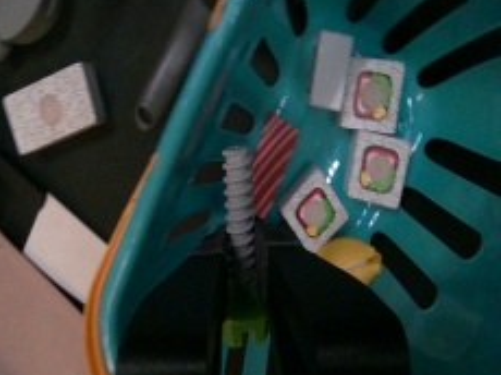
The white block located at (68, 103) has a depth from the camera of 257 mm.
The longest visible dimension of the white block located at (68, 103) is 71 mm.
